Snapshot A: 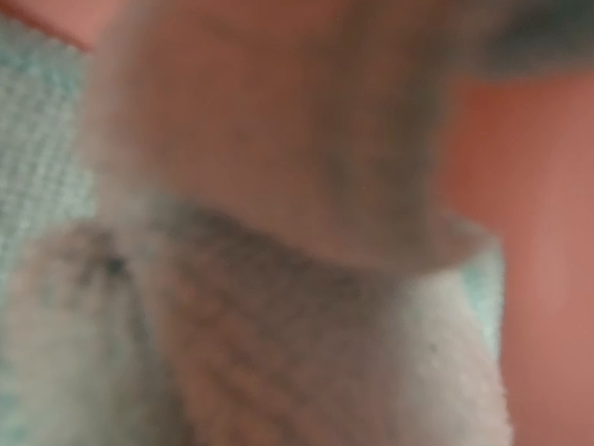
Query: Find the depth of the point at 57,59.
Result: ~3.2 inches.
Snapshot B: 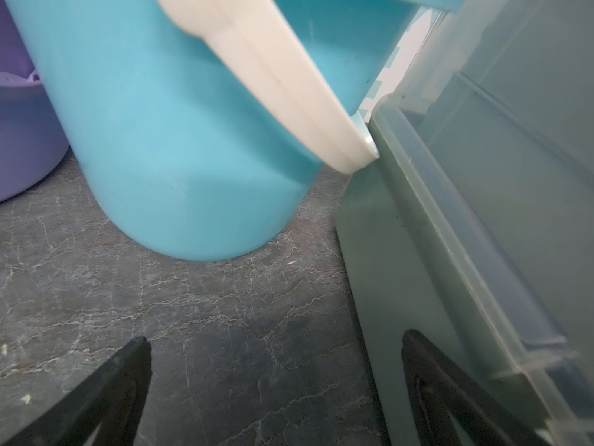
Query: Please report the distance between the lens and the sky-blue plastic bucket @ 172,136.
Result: ~4.0 inches.
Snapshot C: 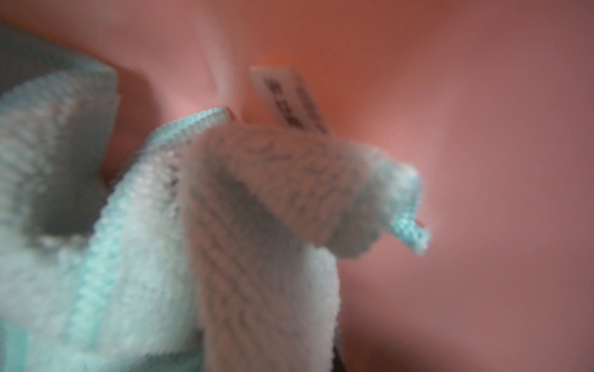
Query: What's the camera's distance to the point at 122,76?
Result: ~2.4 inches.
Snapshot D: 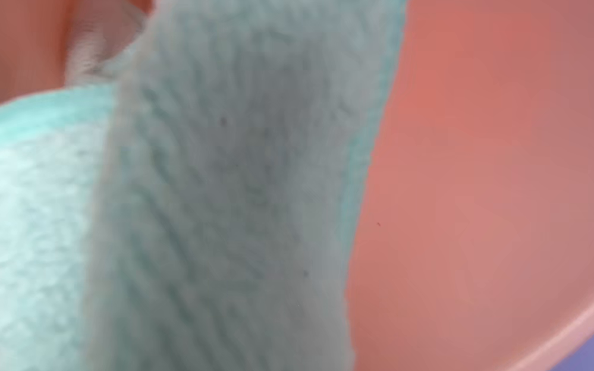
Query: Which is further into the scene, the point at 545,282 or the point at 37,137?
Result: The point at 545,282.
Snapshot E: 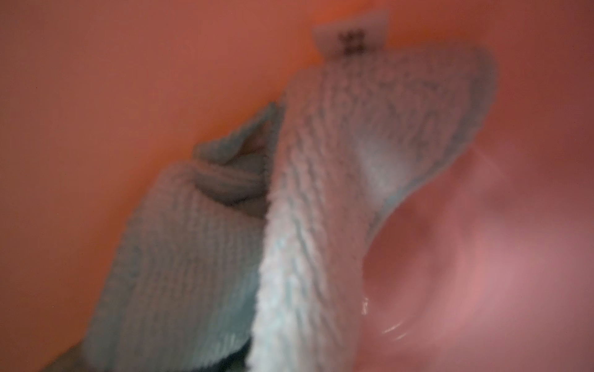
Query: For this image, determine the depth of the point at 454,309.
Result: ~3.5 inches.
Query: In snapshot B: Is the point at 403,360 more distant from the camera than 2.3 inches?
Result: Yes.
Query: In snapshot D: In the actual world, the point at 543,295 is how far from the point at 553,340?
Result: ~0.5 inches.
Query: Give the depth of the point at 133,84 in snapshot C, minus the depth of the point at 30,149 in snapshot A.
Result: -0.8 inches.
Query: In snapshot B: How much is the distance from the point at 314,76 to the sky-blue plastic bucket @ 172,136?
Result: ~2.6 inches.
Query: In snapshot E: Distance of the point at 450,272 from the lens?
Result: ~3.5 inches.
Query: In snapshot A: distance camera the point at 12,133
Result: ~3.3 inches.
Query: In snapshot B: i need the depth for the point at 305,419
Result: ~6.1 inches.
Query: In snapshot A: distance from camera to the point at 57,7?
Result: ~3.1 inches.
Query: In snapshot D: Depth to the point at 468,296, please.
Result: ~5.7 inches.
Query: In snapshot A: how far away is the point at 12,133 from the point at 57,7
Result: ~0.8 inches.
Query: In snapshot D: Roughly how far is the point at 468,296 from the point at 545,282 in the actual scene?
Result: ~0.9 inches.
